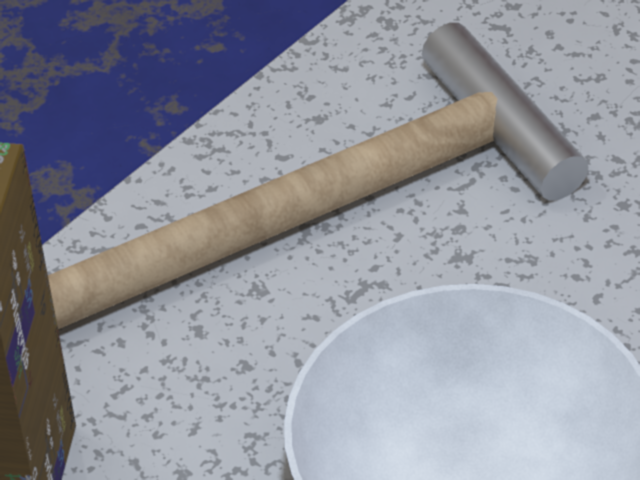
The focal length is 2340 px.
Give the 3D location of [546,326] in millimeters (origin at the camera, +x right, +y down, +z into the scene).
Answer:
(99, 38, 1023)

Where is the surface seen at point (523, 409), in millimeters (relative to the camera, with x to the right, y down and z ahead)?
(89, 74, 1025)

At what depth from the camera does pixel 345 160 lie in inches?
43.51

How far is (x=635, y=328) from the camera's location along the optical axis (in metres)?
1.06

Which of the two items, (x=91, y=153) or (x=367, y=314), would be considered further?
(x=91, y=153)

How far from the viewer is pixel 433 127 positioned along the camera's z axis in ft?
3.67

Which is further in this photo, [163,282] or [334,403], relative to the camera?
[163,282]

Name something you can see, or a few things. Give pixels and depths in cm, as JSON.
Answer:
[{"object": "hammer", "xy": [340, 180], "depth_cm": 110.1}]

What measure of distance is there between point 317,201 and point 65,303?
129 millimetres

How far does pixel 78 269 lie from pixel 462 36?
233 mm

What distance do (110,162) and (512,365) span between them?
3.992 ft

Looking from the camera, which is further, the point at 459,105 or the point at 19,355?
the point at 459,105

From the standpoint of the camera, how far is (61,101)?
7.433ft

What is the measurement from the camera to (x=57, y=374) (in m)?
0.99

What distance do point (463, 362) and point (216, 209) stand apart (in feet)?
0.46

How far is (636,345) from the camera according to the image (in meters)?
1.05

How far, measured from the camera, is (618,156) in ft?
3.73

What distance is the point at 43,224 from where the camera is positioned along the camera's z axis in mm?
2156
